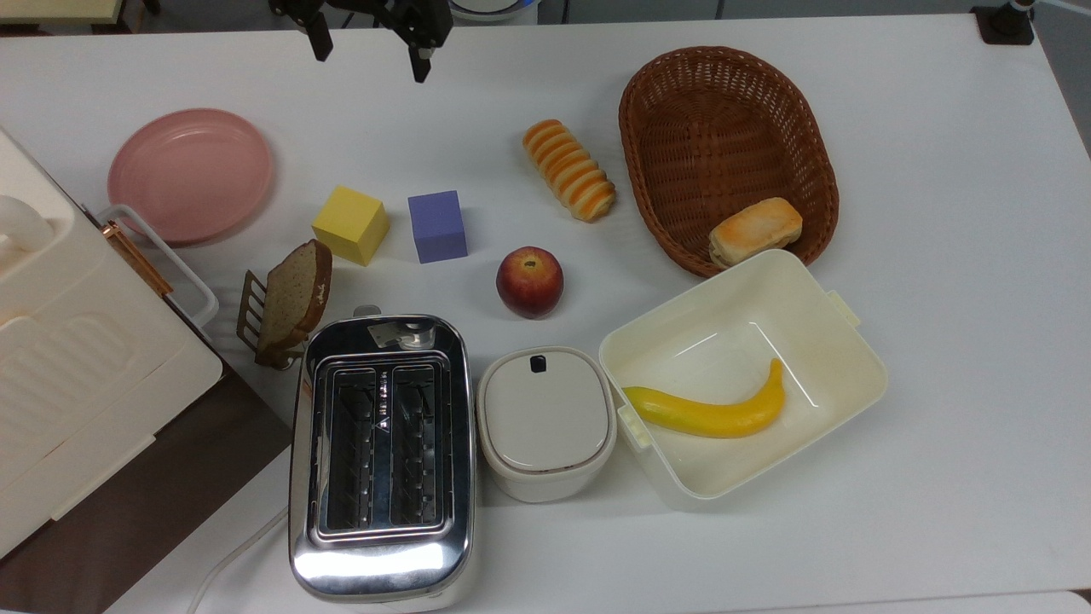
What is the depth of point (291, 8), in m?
0.630
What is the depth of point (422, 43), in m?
0.620
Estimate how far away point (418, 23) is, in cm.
62.2
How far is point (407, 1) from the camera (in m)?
0.609
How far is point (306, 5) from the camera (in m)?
0.609
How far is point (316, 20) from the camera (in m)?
0.641
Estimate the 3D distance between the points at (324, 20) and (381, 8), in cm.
9.2
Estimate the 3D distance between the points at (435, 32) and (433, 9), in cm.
1.9
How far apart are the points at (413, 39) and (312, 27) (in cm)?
9.5
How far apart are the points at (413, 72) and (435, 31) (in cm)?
5.6
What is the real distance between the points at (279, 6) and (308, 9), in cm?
3.2
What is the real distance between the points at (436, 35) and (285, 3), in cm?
13.3
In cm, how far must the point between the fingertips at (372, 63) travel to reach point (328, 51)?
4.3
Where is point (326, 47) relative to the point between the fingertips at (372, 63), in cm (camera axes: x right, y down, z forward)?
-4.1, -1.5, 0.2
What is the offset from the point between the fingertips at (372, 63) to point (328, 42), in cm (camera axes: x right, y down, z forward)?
-3.9, -1.9, 0.2
